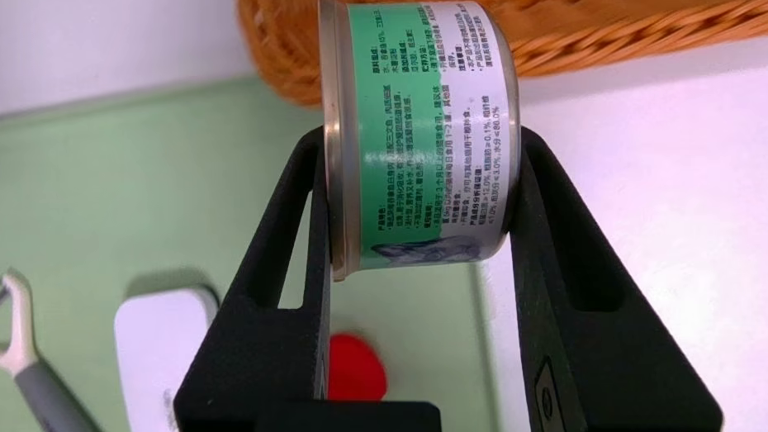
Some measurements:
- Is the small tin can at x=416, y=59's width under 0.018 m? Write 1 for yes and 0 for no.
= 0
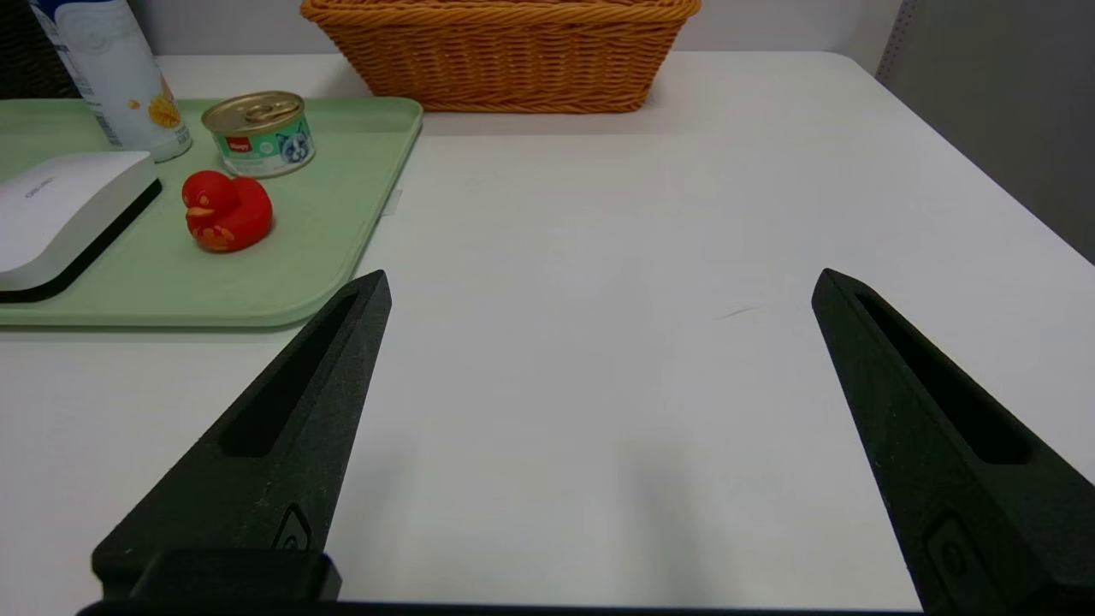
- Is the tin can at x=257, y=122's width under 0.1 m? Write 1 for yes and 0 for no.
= 1
